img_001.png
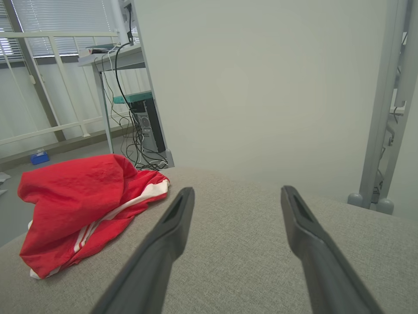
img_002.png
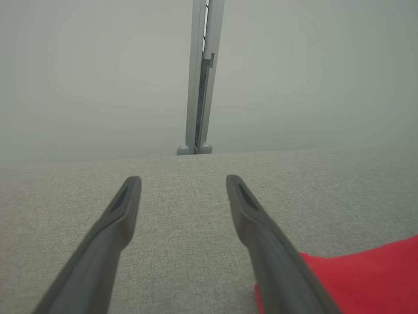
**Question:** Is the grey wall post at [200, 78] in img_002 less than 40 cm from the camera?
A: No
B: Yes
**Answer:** A

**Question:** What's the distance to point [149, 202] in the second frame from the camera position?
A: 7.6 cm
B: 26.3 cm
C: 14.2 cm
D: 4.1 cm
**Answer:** B

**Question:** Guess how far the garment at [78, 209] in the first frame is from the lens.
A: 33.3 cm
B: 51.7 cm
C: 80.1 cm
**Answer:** A

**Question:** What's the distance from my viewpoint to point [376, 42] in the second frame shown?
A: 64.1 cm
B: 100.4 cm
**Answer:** A

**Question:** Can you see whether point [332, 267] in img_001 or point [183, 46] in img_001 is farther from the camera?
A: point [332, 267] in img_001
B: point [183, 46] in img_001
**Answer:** B

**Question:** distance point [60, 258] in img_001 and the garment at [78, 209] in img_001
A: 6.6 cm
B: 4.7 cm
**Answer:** A

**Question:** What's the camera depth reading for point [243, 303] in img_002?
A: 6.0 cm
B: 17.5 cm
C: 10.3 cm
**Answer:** B

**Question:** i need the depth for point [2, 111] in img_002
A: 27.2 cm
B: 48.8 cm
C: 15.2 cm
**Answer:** B

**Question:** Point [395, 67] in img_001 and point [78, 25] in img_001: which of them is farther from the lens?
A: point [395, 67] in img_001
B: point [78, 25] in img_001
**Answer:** B

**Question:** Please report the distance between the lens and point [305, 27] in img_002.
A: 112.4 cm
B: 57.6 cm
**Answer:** B

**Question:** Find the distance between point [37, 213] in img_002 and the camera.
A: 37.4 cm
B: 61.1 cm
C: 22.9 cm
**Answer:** C

